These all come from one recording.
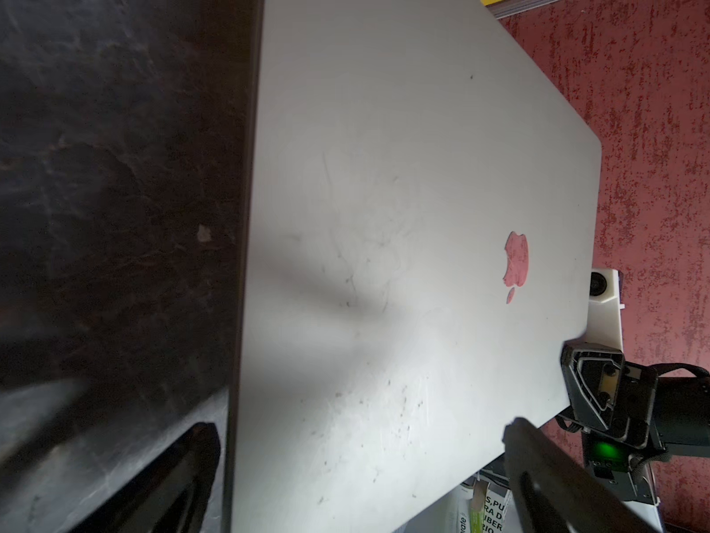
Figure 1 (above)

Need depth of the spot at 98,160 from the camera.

The spot at 98,160 sits about 9.8 cm away.

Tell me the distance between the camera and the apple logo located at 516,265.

The camera is 19.2 cm from the apple logo located at 516,265.

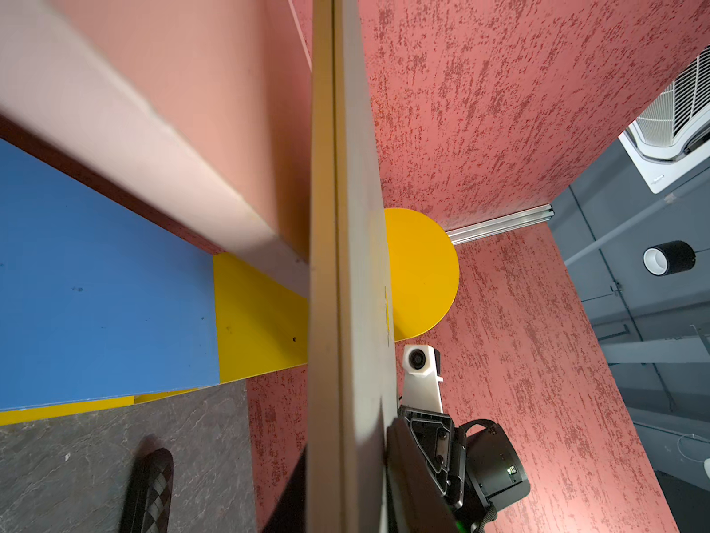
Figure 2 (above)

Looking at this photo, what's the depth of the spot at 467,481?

The spot at 467,481 sits about 33.0 cm away.

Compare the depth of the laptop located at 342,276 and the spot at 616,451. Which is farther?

The spot at 616,451 is deeper.

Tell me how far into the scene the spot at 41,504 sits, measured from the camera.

That's 34.3 cm.

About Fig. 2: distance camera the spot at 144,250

Looks like 37.9 cm.

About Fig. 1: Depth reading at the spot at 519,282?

I'd say 19.2 cm.

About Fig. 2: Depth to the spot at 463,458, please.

Roughly 29.2 cm from the viewpoint.

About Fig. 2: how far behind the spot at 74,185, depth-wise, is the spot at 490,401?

by 47.0 cm

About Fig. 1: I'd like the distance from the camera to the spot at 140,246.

11.1 cm, roughly.

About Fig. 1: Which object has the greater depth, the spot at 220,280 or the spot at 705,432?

The spot at 705,432 is deeper.

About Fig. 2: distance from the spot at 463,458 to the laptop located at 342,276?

That's roughly 30.8 cm.

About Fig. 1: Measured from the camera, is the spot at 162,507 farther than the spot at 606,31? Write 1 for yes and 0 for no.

0

